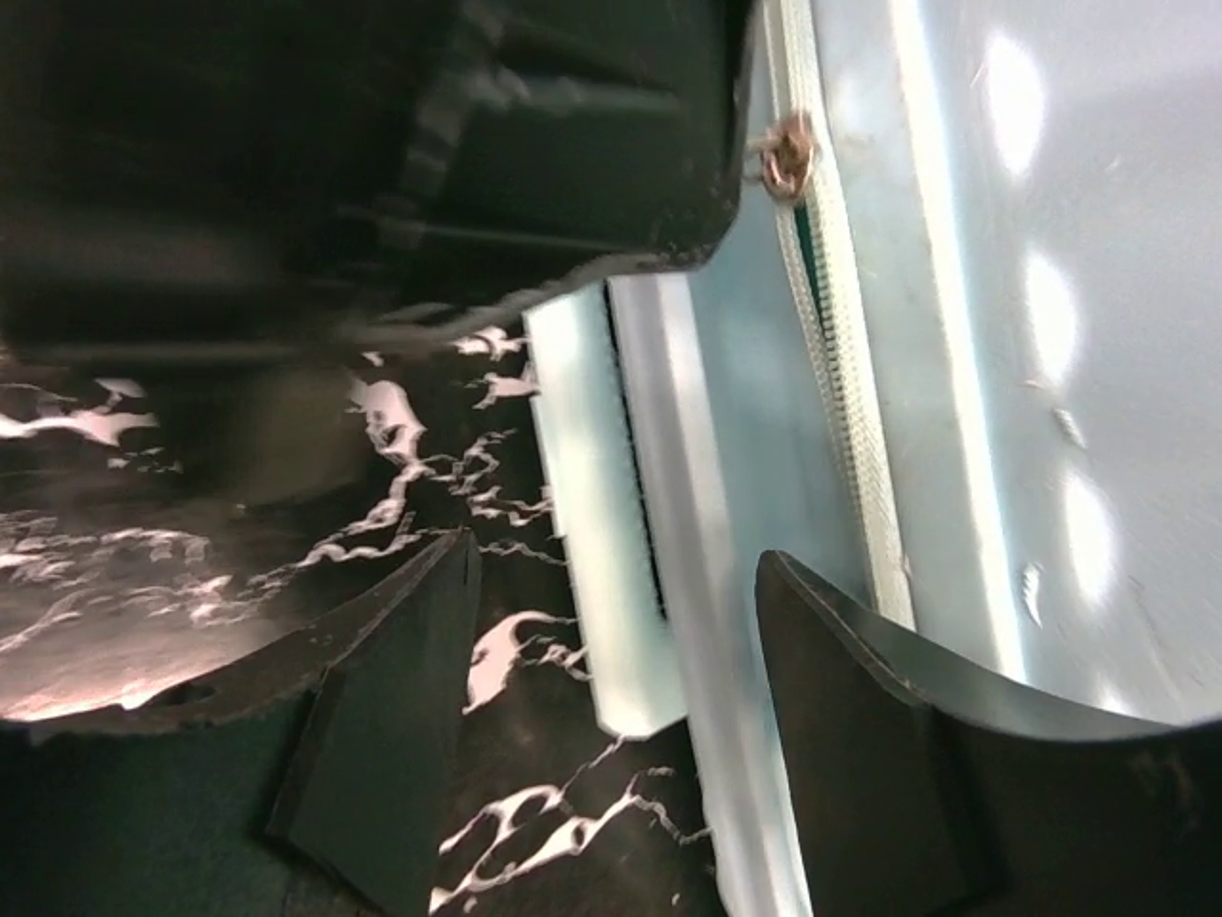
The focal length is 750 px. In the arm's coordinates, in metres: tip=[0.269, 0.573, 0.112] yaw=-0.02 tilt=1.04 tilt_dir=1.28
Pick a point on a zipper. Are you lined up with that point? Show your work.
Zipper: pixel (799, 172)
Where the gripper would land, going straight down: (489, 559)
Gap right in the image ≈ 0.016 m
Gap up in the image ≈ 0.065 m
Image right, in the arm's axes = (cos(yaw), sin(yaw)) = (cos(-0.02), sin(-0.02)) = (1.000, -0.020)
Image up, in the arm's axes = (-sin(yaw), cos(yaw)) = (0.020, 1.000)
Move = gap right · image right + gap up · image up = 0.016 · (1.000, -0.020) + 0.065 · (0.020, 1.000) = (0.017, 0.065) m
Goal = tip + move = (0.269, 0.573) + (0.017, 0.065) = (0.286, 0.638) m
Length of the move = √(0.017² + 0.065²) = 0.067 m
Lined up (within 0.02 m)? 0.067 ≥ 0.02, so no
